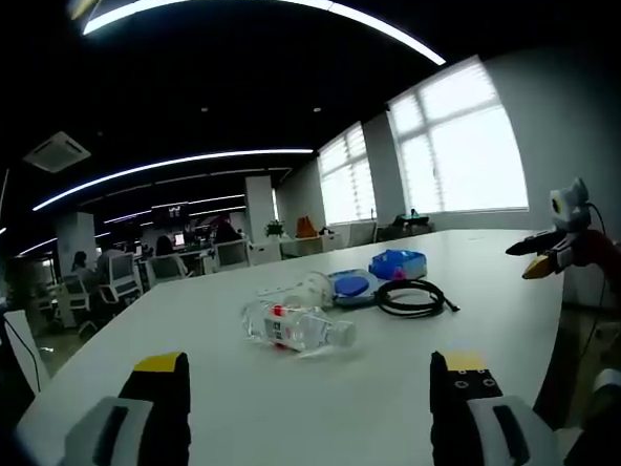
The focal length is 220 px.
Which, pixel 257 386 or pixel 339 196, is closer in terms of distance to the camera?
pixel 257 386

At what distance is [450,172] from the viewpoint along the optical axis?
2142 millimetres

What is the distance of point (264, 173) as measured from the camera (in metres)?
5.371

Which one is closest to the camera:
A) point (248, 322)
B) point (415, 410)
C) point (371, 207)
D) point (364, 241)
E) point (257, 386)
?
point (415, 410)

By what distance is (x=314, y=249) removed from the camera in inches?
136.87

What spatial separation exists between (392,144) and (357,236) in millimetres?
1485

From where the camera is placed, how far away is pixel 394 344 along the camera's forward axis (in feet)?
0.833

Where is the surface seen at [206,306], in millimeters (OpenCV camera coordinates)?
(-279, 191, 518)

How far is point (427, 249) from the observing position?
3.091ft

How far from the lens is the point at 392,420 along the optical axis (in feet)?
0.417

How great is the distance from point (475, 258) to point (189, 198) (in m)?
5.633

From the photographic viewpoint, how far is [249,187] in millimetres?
5160

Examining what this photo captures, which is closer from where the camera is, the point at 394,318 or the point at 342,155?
the point at 394,318

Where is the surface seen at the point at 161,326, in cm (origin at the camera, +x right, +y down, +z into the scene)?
(-34.1, 20.3, 38.2)

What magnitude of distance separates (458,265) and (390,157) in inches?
110.71

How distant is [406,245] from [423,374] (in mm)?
1098

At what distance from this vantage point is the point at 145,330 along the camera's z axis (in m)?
0.362

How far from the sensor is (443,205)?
2.324 m

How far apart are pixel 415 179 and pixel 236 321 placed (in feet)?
9.562

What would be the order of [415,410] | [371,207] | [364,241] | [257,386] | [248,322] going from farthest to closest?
1. [371,207]
2. [364,241]
3. [248,322]
4. [257,386]
5. [415,410]

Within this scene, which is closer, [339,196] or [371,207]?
[371,207]

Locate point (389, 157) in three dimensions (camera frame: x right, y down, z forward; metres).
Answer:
(1.168, -1.139, 3.037)

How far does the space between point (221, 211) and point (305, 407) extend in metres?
5.495
